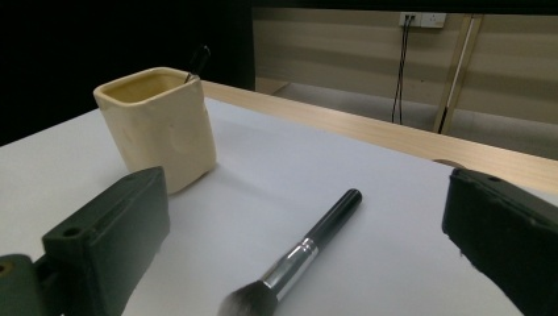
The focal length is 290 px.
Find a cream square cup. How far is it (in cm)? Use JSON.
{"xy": [158, 125], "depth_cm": 25.4}
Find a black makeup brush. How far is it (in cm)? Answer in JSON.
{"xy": [296, 258], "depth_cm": 21.0}
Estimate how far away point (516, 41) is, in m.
1.050
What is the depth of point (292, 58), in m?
1.587
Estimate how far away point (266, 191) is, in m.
0.296
